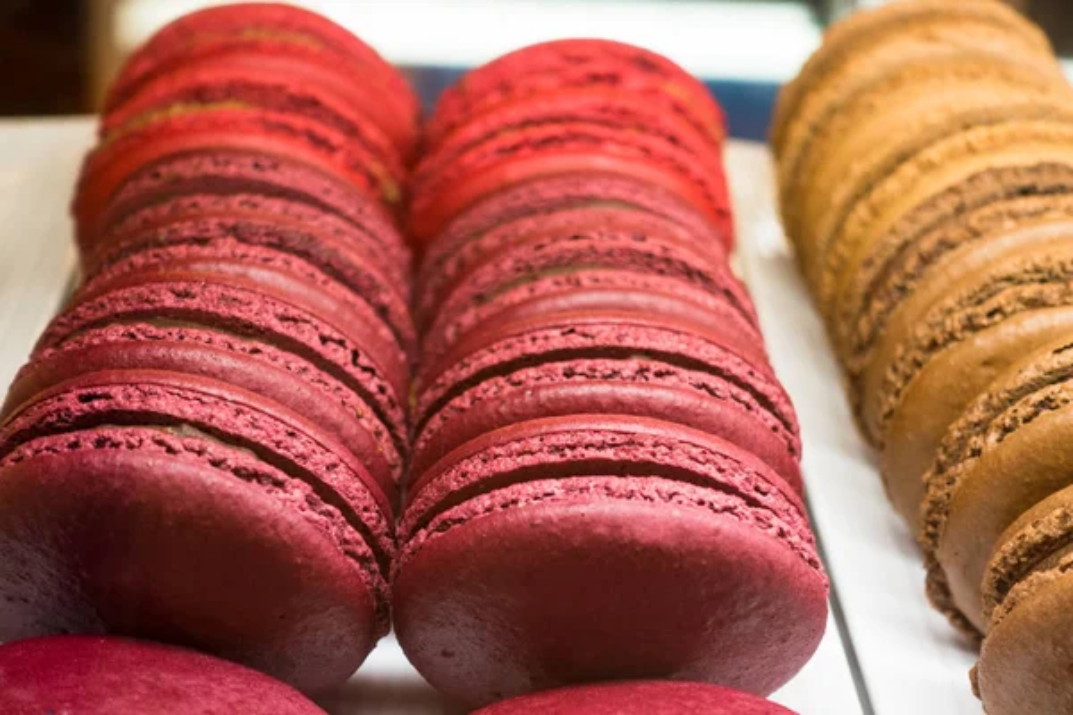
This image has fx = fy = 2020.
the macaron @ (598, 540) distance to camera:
20.9 cm
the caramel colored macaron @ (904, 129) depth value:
28.0 cm
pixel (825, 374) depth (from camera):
29.4 cm
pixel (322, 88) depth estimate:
28.4 cm
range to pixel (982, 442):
23.3 cm
